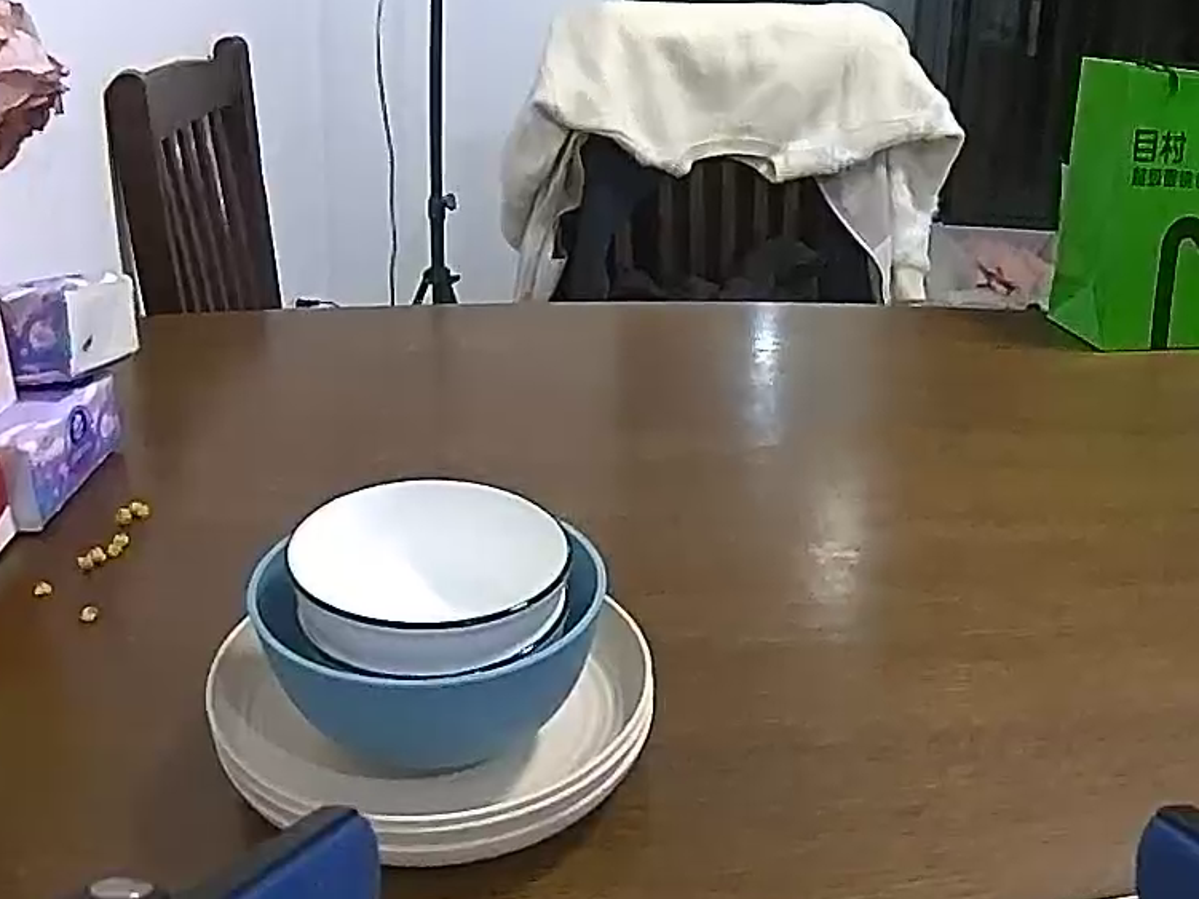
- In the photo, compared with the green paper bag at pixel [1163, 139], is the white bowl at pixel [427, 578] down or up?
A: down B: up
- A: down
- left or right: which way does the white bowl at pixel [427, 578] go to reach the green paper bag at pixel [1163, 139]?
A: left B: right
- B: right
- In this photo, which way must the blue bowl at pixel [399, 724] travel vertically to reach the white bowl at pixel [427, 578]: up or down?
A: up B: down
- A: up
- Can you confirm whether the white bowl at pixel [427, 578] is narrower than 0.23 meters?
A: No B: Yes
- B: Yes
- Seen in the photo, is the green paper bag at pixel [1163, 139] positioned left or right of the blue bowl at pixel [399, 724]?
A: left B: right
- B: right
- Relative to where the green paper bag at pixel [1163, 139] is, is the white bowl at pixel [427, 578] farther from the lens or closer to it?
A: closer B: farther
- A: closer
